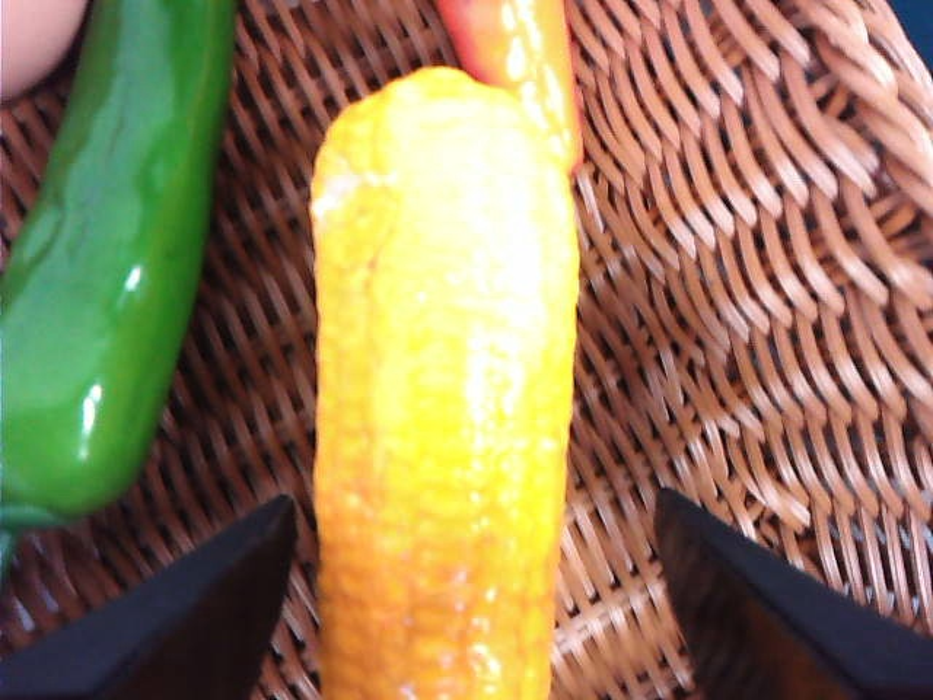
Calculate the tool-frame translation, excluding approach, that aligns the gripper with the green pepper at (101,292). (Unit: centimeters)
Left: 6.7 centimeters, up: 3.9 centimeters.
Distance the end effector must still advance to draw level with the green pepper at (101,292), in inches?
0.3 inches.
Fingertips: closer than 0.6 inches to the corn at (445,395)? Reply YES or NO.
NO.
